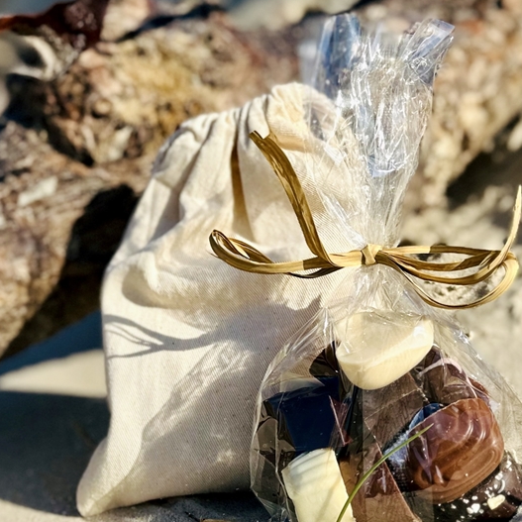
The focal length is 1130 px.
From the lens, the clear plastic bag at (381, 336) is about 378mm away.
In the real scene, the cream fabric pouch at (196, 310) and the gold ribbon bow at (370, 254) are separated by 89mm, point to point.
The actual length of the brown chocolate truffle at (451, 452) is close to 38mm.
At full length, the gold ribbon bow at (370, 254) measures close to 106mm.
